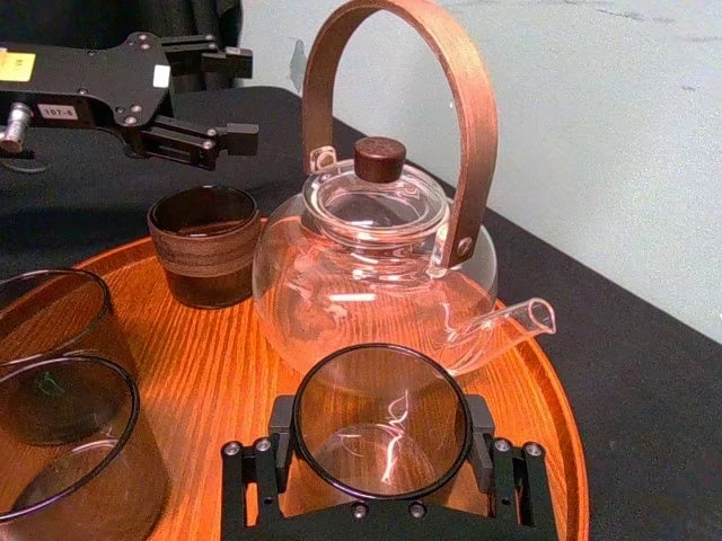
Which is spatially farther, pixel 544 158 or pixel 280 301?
pixel 544 158

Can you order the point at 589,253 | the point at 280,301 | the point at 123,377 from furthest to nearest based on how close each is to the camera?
1. the point at 589,253
2. the point at 280,301
3. the point at 123,377

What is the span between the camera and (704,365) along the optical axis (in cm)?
28.4

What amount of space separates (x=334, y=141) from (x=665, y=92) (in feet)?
1.213

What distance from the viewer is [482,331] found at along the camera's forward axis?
0.710ft

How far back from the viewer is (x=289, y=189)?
1.488 ft

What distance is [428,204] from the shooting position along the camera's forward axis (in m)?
0.229

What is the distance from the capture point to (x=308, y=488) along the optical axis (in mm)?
159

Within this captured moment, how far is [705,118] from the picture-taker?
283 millimetres

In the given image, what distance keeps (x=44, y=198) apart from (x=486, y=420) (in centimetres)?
45.3

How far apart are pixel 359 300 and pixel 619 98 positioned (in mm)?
259

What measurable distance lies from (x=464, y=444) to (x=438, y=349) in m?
0.066

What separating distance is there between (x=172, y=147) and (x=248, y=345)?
0.417 feet

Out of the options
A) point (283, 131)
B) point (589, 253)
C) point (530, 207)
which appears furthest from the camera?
point (283, 131)

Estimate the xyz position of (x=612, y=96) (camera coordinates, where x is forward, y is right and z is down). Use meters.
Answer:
(0.326, 0.184, -0.135)

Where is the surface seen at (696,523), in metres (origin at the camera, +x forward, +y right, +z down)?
(0.205, 0.154, 0.114)

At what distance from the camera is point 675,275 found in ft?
1.063

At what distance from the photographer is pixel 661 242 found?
12.84 inches

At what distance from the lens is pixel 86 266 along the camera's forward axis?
31.3cm

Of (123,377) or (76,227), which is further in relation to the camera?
(76,227)

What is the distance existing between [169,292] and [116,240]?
0.327 ft

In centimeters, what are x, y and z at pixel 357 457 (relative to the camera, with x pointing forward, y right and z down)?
(19.0, -0.3, 7.7)

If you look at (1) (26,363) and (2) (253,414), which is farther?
(2) (253,414)
